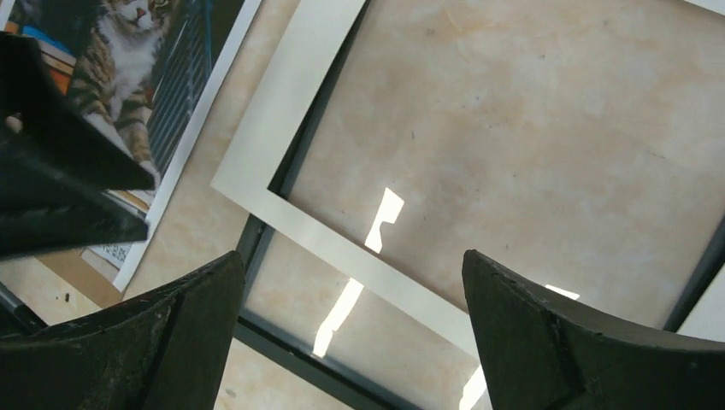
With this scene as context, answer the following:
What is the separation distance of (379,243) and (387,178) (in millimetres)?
53

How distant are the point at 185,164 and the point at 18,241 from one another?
17.3 centimetres

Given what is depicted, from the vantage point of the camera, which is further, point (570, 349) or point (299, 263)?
point (299, 263)

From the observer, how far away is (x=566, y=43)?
0.270 m

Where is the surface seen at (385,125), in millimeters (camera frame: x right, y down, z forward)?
(18, -67, 303)

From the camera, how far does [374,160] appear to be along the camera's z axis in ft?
1.000

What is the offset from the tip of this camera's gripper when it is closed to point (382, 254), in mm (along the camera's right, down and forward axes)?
(20, 18, 154)

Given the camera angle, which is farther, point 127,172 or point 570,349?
point 127,172

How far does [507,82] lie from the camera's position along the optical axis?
28.0cm

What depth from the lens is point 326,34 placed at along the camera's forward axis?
0.315 metres

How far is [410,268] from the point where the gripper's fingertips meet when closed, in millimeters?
157

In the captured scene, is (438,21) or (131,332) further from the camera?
(438,21)

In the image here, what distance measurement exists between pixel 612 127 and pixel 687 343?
0.248 m

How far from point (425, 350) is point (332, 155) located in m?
0.176

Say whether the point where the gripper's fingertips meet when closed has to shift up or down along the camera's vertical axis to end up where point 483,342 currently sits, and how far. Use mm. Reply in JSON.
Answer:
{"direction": "down", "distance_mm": 25}

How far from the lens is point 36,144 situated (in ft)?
0.815

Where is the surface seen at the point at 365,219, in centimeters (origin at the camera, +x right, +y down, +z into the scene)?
(0.2, 1.0, 30.7)

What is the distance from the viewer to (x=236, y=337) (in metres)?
0.320

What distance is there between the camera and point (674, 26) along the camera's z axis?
0.833ft

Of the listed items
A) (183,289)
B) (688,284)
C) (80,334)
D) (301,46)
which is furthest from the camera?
(301,46)

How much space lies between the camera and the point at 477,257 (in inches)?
5.28

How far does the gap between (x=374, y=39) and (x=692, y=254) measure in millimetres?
282

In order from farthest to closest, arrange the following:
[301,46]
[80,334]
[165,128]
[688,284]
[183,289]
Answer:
[165,128]
[301,46]
[688,284]
[183,289]
[80,334]

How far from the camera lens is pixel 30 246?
0.187m

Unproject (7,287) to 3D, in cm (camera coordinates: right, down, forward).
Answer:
(-39.4, 8.9, 40.5)

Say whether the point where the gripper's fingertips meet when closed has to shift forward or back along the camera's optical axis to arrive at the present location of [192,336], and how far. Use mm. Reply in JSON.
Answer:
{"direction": "back", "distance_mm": 48}

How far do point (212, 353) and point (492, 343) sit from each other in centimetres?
8.8
